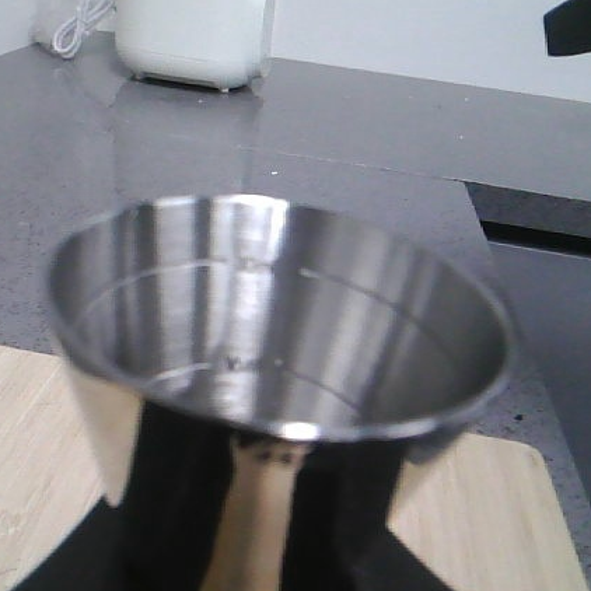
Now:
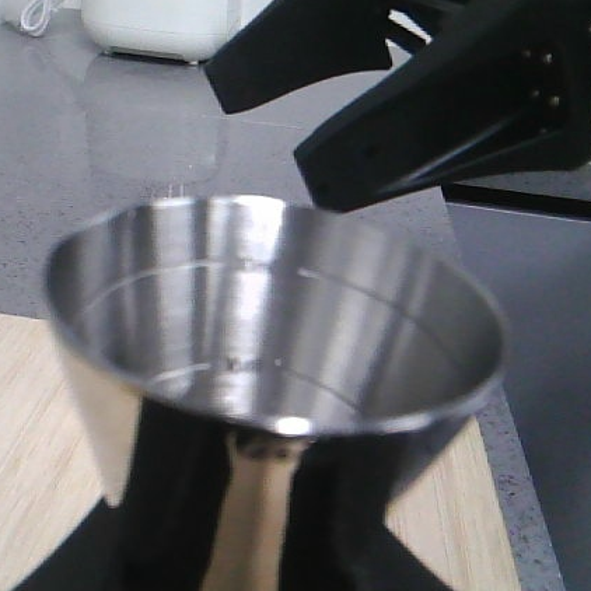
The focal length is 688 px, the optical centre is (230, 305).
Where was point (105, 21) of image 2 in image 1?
[137, 46]
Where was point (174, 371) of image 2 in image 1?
moved
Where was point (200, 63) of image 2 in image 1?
[231, 90]
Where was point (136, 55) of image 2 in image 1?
[166, 80]
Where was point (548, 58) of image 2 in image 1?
out of view
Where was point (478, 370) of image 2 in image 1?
on the gripper
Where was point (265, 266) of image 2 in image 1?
moved
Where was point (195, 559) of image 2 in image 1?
on the gripper
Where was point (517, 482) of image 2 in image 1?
out of view
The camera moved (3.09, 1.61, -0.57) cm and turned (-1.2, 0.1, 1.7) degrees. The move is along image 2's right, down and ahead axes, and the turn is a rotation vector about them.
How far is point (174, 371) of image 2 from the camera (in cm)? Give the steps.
In image 1: it moved, so can't triangulate
Depth by eye ≈ 11.0 cm
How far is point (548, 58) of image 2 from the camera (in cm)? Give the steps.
In image 1: out of view, so can't triangulate
Depth by eye ≈ 17.0 cm
